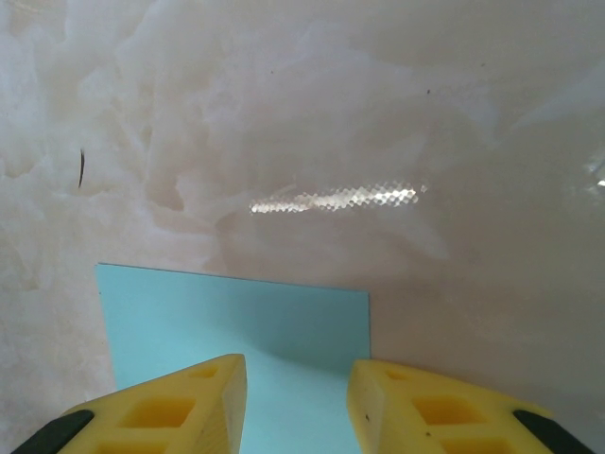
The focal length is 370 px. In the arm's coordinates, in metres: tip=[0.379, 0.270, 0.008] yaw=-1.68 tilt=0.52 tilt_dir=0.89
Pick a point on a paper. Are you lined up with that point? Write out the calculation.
Paper: pixel (235, 323)
Going straight down, the gripper lands at: (311, 364)
Gap right in the picture ≈ -0.023 m
Gap up in the picture ≈ 0.007 m
Picture right, in the arm's axes = (cos(yaw), sin(yaw)) = (cos(-1.68), sin(-1.68)) = (-0.109, -0.994)
Picture up, in the arm's axes = (-sin(yaw), cos(yaw)) = (0.994, -0.109)
Move = gap right * picture right + gap up * picture up = -0.023 * (-0.109, -0.994) + 0.007 * (0.994, -0.109) = (0.009, 0.022) m
Target = tip + move = (0.379, 0.270) + (0.009, 0.022) = (0.388, 0.292) m
Distance to move = sqrt(0.009^2 + 0.022^2) = 0.024 m
Lined up (within 0.02 m)? 0.024 >= 0.02, so no
